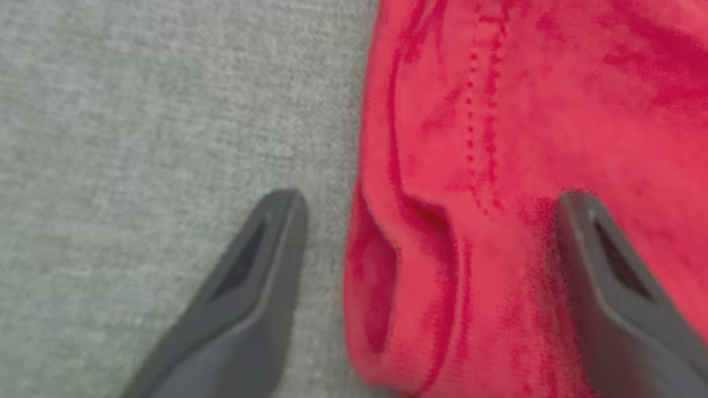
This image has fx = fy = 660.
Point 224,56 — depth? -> roughly 0.115 m
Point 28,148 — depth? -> roughly 0.104 m
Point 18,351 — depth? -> roughly 0.090 m
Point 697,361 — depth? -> roughly 0.069 m
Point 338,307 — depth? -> roughly 0.096 m
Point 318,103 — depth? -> roughly 0.112 m
